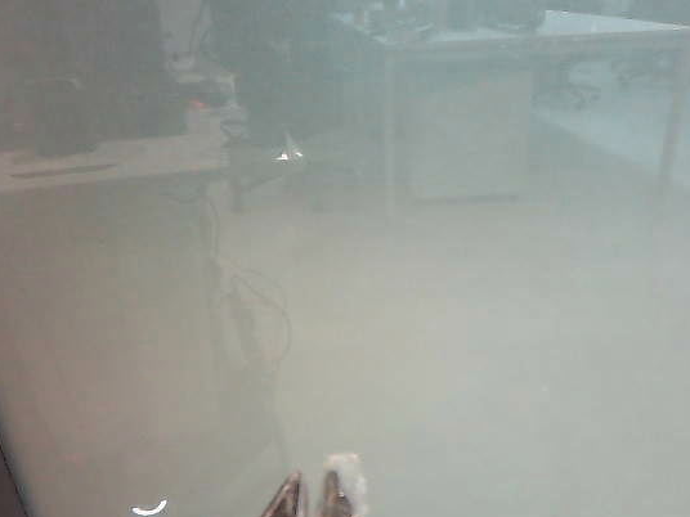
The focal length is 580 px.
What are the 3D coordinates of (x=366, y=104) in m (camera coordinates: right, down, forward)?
(0.009, -0.068, 0.257)

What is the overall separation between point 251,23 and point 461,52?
0.288 ft

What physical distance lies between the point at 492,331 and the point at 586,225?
0.074m

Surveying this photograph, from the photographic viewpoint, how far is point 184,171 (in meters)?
0.272

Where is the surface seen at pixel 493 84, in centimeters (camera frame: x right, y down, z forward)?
(6.5, -7.6, 25.3)

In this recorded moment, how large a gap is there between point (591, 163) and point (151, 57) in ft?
0.661

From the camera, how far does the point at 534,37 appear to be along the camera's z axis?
0.244m

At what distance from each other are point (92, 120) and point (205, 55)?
0.058 metres

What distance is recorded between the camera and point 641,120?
0.261 meters

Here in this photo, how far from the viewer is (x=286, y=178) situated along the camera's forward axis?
274 mm

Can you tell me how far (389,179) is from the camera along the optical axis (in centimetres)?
27.4

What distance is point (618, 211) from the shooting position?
28.4cm

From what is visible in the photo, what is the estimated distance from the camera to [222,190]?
0.910 ft

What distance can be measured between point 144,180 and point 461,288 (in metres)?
0.164

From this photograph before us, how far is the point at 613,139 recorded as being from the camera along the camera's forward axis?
0.266 metres

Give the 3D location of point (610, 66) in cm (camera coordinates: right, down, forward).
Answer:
(11.5, -8.4, 25.0)

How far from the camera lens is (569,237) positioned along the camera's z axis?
290 millimetres

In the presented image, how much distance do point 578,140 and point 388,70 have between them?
0.310 ft
